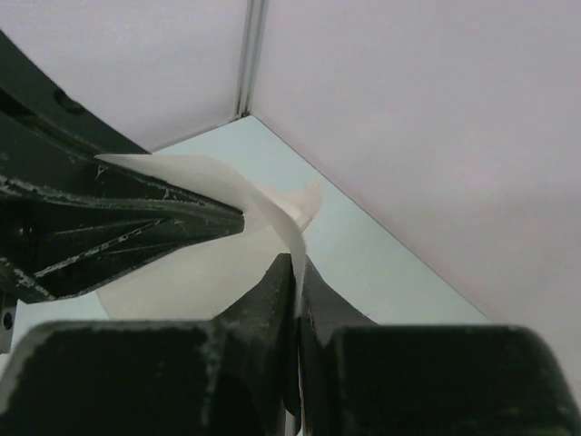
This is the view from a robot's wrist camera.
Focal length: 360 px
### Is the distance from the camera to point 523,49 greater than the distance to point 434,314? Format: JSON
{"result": false}

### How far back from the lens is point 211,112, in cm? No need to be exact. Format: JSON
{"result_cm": 88}

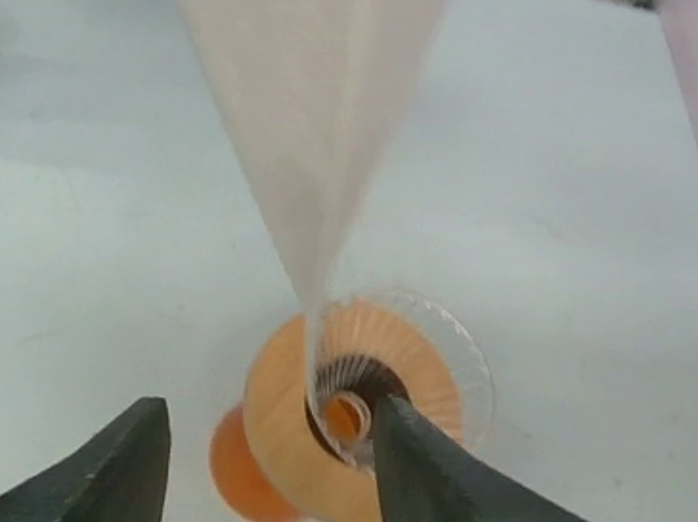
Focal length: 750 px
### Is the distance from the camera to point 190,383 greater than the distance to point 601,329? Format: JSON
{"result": false}

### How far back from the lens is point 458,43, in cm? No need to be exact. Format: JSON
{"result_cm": 76}

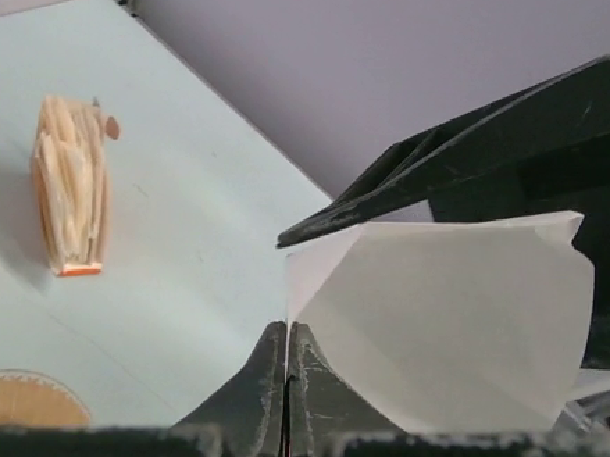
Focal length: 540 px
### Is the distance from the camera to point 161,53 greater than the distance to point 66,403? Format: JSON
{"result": true}

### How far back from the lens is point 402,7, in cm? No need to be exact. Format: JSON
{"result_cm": 74}

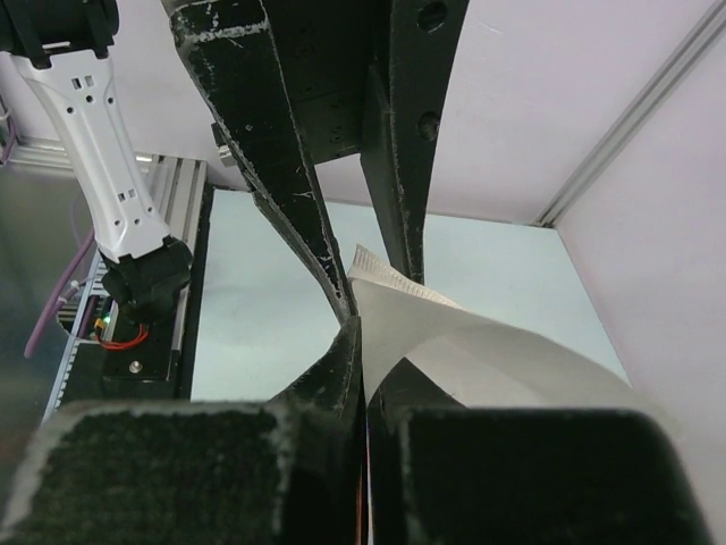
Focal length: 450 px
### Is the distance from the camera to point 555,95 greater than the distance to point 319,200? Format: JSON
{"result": true}

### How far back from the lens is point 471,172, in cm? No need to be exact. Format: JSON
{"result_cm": 88}

